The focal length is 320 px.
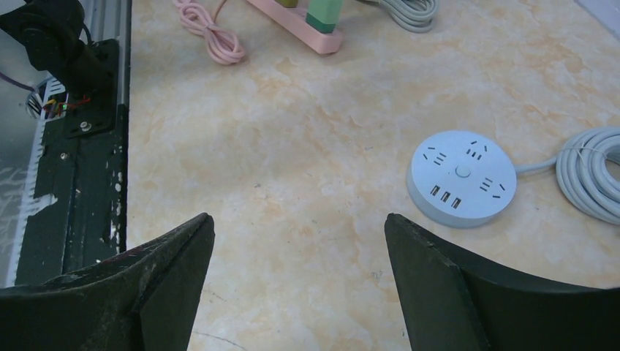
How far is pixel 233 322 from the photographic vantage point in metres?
0.32

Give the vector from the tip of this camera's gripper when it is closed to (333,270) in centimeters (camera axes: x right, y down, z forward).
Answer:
(2.8, 7.7, 18.2)

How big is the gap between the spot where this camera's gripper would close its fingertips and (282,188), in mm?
235

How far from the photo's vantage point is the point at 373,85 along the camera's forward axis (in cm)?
44.2

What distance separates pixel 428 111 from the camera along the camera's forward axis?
1.357 feet

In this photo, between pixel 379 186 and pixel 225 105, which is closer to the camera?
pixel 379 186

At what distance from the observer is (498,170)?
1.096ft

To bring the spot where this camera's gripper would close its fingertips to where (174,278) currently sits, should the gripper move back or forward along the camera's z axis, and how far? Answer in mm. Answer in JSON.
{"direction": "back", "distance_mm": 46}

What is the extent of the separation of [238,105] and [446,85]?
0.29 m

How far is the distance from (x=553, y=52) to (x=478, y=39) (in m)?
0.10

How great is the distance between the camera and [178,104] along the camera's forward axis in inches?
18.18

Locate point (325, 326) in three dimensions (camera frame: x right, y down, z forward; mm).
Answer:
(15, 145, 307)

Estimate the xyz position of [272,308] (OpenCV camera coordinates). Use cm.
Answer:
(-3.8, 13.3, 31.9)

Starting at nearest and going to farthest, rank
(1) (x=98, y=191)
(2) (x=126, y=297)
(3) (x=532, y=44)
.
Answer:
(2) (x=126, y=297) < (1) (x=98, y=191) < (3) (x=532, y=44)

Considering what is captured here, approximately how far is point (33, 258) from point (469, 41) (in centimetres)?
63.9

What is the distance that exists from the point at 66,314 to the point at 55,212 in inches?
16.92

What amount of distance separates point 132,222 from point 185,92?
20.6 centimetres

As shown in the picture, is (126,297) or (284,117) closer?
(126,297)

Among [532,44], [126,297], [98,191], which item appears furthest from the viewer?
[532,44]

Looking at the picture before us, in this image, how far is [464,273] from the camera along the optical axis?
80 millimetres

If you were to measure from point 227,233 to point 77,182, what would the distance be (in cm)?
22.3

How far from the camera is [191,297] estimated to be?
0.12 metres

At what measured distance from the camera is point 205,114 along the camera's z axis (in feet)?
1.47

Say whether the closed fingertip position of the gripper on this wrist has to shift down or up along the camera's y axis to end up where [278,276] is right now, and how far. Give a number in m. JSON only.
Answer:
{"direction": "down", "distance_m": 0.084}

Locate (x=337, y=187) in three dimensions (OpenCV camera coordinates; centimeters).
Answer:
(3.2, 1.2, 37.5)

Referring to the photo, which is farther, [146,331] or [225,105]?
[225,105]

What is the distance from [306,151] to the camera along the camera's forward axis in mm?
403
